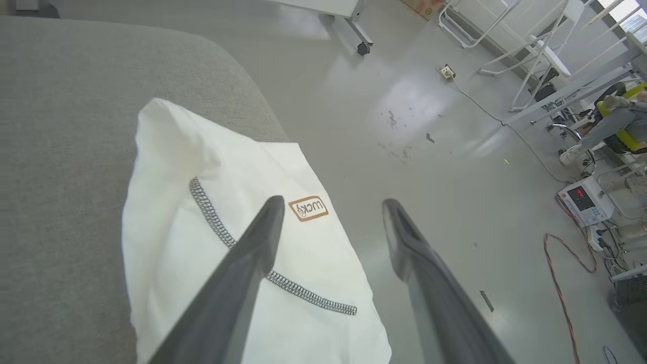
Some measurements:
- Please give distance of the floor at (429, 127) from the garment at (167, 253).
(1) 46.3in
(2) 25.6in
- 1
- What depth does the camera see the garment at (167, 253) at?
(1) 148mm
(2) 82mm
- 1
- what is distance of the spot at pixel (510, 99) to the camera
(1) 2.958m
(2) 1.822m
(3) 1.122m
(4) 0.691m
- 2
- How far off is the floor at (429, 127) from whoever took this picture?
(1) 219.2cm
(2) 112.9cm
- 2
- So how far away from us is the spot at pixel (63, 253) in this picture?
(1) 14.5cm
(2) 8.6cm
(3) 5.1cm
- 1
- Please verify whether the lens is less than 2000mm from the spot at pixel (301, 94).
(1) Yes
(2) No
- 1
